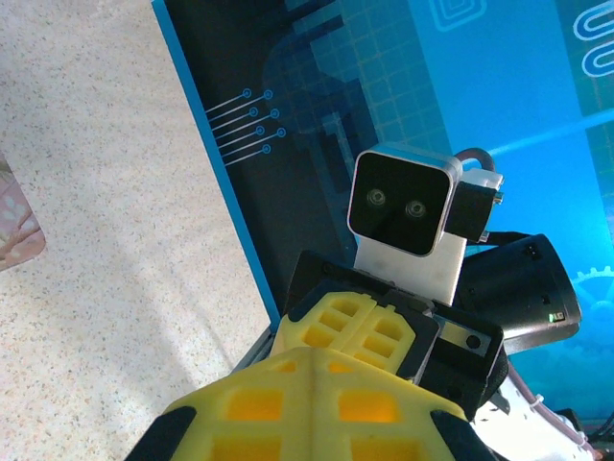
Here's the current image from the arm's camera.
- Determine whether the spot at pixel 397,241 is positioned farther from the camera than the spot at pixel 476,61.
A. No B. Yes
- A
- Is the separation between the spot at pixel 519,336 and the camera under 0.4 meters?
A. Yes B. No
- A
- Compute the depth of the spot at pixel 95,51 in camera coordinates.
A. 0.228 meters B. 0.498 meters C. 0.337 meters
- B
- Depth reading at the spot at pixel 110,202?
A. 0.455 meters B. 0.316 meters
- A
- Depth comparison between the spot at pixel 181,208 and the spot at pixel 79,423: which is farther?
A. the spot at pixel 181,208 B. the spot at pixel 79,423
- A
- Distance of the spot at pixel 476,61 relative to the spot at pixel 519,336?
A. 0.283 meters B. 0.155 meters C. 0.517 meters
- C
